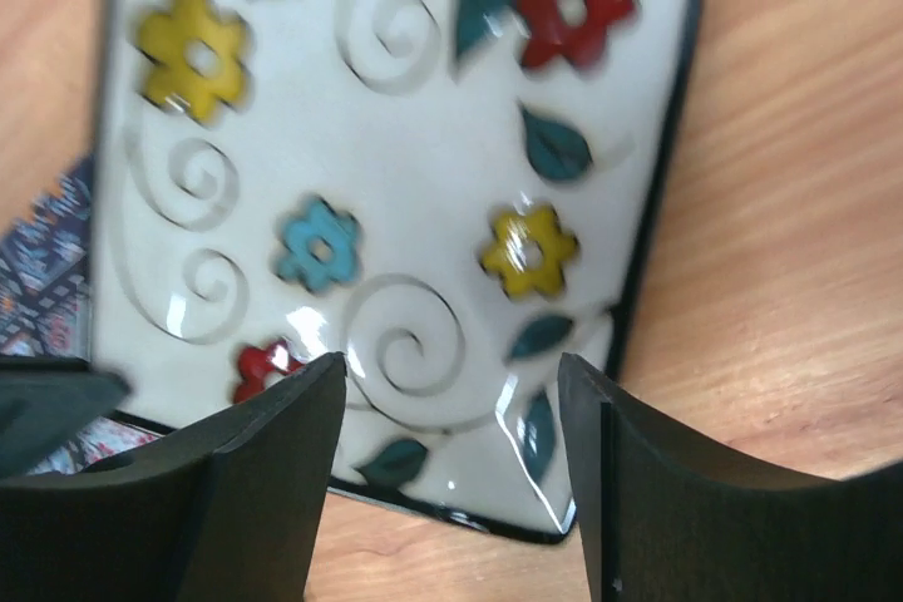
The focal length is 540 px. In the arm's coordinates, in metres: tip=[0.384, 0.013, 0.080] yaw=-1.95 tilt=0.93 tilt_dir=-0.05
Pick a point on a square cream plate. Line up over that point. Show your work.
Square cream plate: pixel (378, 168)
Spot straight below the gripper: (508, 352)
Offset right in the picture ~ -0.044 m
Offset up in the picture ~ 0.067 m
Picture right, in the arm's axes = (cos(yaw), sin(yaw)) = (cos(-1.95), sin(-1.95)) = (-0.370, -0.929)
Picture up, in the arm's axes = (-sin(yaw), cos(yaw)) = (0.929, -0.370)
Move = offset right * picture right + offset up * picture up = -0.044 * (-0.370, -0.929) + 0.067 * (0.929, -0.370) = (0.079, 0.016) m
New position = tip + move = (0.384, 0.013) + (0.079, 0.016) = (0.463, 0.029) m
Distance to move = sqrt(0.079**2 + 0.016**2) = 0.081 m
Lined up before the move (within 0.02 m)? 0.081 >= 0.02, so no
